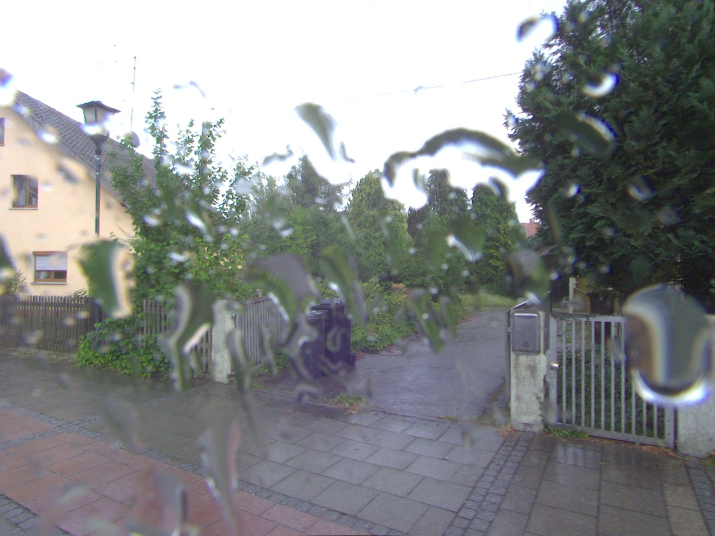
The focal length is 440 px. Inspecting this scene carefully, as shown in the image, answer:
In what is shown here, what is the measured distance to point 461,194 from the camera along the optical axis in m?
41.1

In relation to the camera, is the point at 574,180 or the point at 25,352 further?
the point at 25,352

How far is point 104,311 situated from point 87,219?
987 centimetres

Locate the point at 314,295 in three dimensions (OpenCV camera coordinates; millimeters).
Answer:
(-964, 598, 9814)

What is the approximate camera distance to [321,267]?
1297 centimetres

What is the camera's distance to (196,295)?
20.1 ft

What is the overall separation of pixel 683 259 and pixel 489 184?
3722 cm

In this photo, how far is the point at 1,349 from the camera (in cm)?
834

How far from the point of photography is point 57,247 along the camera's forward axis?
50.4 ft

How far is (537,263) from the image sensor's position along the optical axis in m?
27.6

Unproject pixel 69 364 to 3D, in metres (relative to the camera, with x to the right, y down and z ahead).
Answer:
(-4.80, 1.54, 7.19)

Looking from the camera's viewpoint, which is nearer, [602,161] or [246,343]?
[602,161]

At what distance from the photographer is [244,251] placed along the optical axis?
6.77m

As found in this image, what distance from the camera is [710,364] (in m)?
3.43

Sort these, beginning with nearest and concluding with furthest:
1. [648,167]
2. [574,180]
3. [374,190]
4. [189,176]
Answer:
1. [648,167]
2. [574,180]
3. [189,176]
4. [374,190]

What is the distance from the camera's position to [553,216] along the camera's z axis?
514 cm

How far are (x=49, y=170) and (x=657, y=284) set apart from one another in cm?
1824

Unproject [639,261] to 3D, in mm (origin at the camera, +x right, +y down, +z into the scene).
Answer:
(2531, -51, 3988)

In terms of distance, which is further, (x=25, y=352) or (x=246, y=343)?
(x=25, y=352)

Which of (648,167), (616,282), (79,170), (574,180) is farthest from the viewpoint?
(79,170)

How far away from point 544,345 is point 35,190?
20167 millimetres

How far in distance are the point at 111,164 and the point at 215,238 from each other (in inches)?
73.4

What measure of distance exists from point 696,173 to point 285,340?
5732 mm
